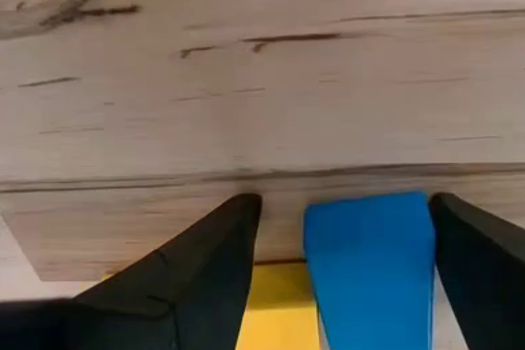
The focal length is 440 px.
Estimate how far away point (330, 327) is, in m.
0.11
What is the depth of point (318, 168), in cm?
9.8
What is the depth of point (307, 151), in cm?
9.5
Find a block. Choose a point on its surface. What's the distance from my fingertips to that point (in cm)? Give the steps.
Where the fingertips would meet: pixel (349, 211), depth ~ 10.9 cm
Block: pixel (368, 234), depth ~ 9.8 cm
Ahead = object depth - fingertip depth = 9.8 - 10.9 = -1.1 cm
Right of the fingertips ~ 0.3 cm
Down from the fingertips ~ 0.3 cm
Straight-line distance = sqrt(ahead**2 + right**2 + down**2) = sqrt((-1.1)**2 + 0.3**2 + 0.3**2) = 1.2 cm
